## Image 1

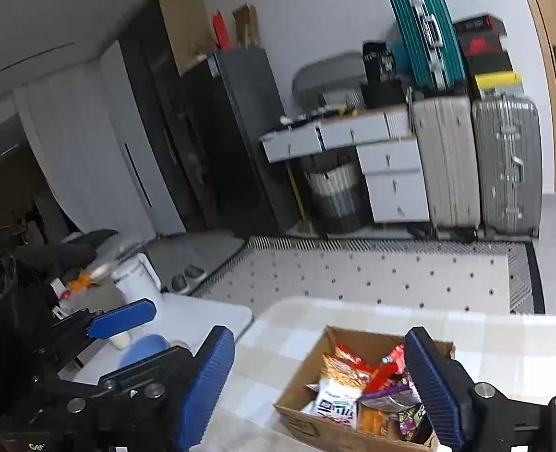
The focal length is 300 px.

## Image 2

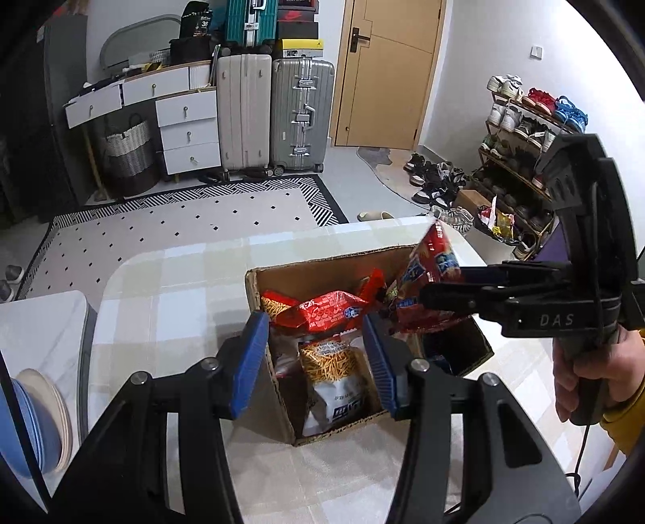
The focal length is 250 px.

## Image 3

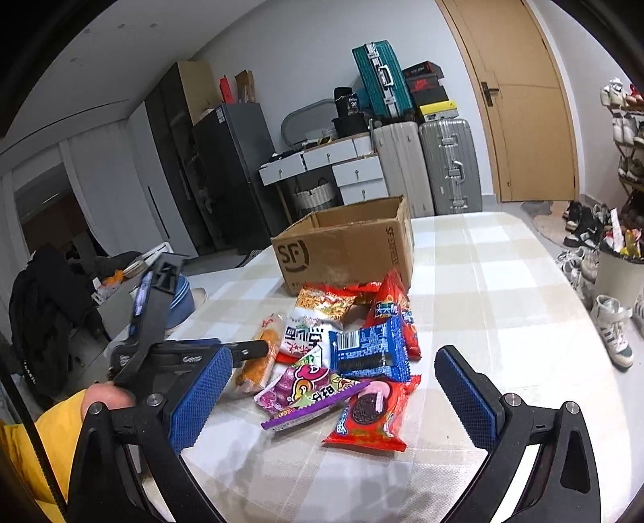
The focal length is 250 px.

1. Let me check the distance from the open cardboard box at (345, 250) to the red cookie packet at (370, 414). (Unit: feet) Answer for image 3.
roughly 0.8 feet
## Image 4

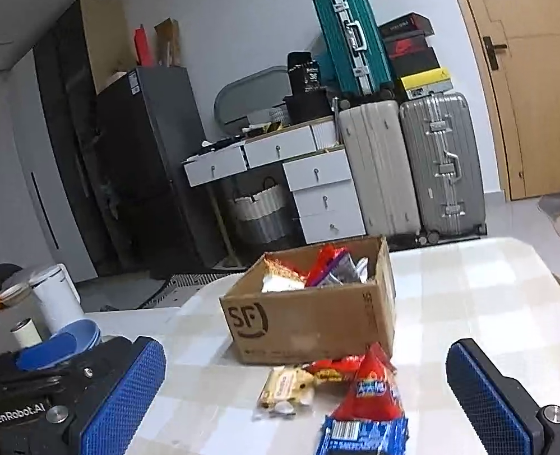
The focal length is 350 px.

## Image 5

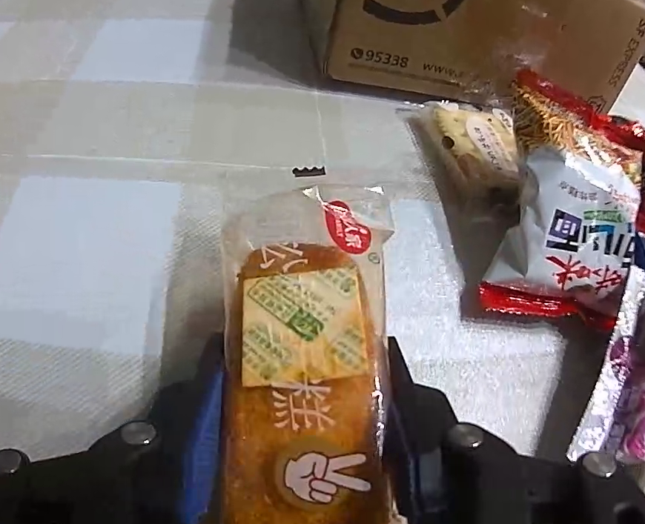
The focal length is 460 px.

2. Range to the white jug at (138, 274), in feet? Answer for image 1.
Around 3.5 feet.
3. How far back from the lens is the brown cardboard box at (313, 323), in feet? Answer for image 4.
I'd estimate 1.4 feet.
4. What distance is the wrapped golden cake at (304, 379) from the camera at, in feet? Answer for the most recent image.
Around 0.3 feet.
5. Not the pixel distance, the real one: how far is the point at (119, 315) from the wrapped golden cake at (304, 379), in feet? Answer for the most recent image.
~0.4 feet
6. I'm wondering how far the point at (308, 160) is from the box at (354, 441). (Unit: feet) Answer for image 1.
7.1 feet or so.
